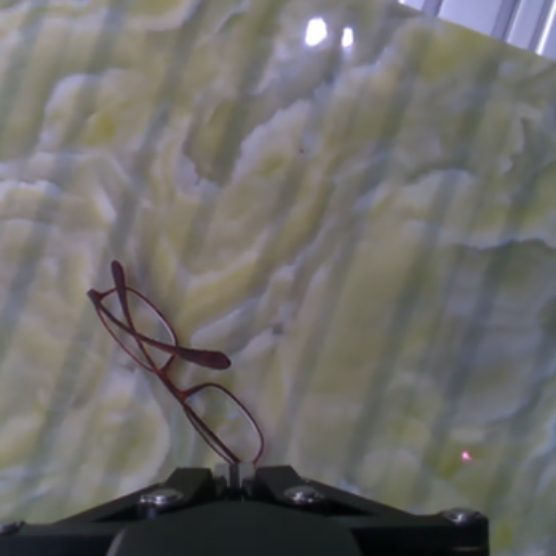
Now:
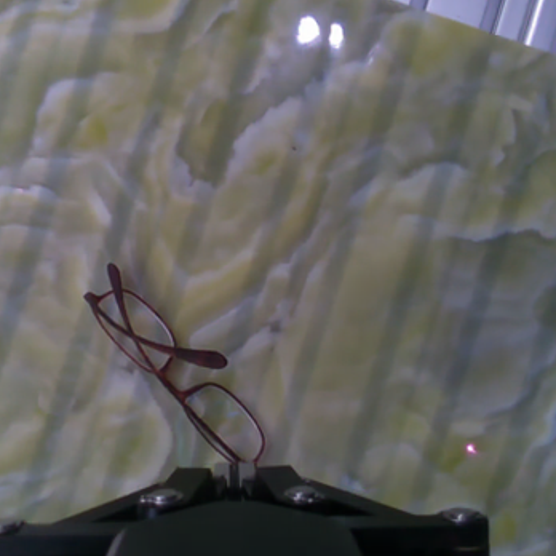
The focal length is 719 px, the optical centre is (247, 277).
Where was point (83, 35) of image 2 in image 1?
[94, 32]
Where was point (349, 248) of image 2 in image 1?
[353, 252]
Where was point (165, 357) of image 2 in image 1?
[166, 356]
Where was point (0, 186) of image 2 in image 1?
[6, 180]
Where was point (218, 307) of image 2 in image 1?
[220, 307]
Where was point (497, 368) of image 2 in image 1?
[498, 376]
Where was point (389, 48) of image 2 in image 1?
[399, 53]
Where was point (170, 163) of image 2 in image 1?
[176, 162]
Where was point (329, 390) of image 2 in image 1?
[330, 394]
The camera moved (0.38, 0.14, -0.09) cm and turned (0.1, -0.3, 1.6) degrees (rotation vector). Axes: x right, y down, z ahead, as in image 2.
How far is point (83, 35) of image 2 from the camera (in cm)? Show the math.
Same point in image 1: (94, 32)
Lens distortion: small
With the camera's turn undone = (94, 32) rotated by (-0.1, 0.3, -1.6) degrees = (91, 38)
Disparity in x = 91 − 83 = 8 px, too small to triangulate
Depth by eye ≈ 38.9 cm
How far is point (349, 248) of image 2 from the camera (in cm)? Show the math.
Same point in image 1: (353, 252)
Lens distortion: small
With the camera's turn undone = (353, 252) rotated by (-0.1, 0.3, -1.6) degrees = (356, 250)
Disparity in x = 356 − 349 = 7 px, too small to triangulate
Depth by eye ≈ 39.3 cm
